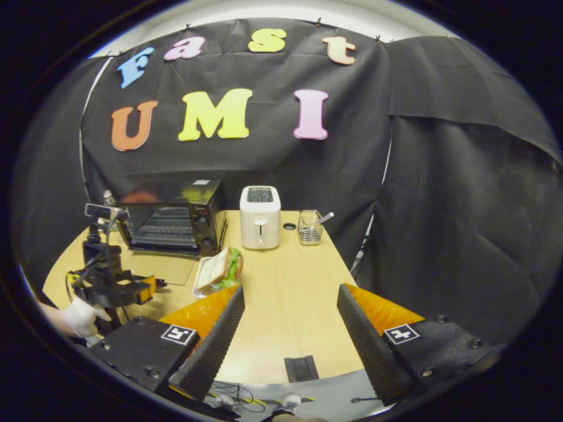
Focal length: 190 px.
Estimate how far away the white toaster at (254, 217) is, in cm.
55.6
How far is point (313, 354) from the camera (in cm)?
27.5
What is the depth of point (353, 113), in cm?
78.6
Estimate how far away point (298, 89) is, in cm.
72.0
